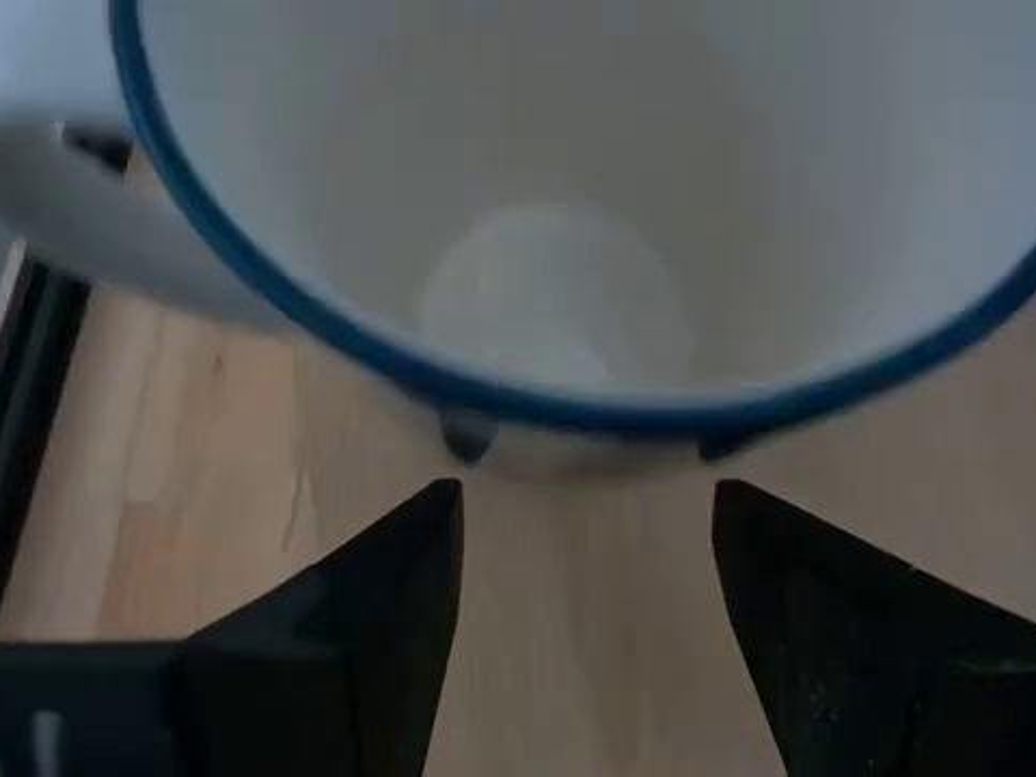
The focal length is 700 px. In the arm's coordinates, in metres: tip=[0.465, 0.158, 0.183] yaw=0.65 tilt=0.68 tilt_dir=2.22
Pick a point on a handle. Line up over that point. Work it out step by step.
Handle: pixel (22, 65)
Where the gripper would land: (566, 591)
Offset right in the picture ≈ -0.063 m
Offset up in the picture ≈ 0.038 m
Picture right, in the arm's axes = (cos(yaw), sin(yaw)) = (cos(0.65), sin(0.65)) = (0.796, 0.605)
Picture up, in the arm's axes = (-sin(yaw), cos(yaw)) = (-0.605, 0.796)
Move = offset right * picture right + offset up * picture up = -0.063 * (0.796, 0.605) + 0.038 * (-0.605, 0.796) = (-0.073, -0.008) m
New position = tip + move = (0.465, 0.158) + (-0.073, -0.008) = (0.392, 0.150) m
Length of the move = sqrt((-0.073)^2 + (-0.008)^2) = 0.073 m
Lined up already (within 0.02 m)? 0.073 >= 0.02, so no
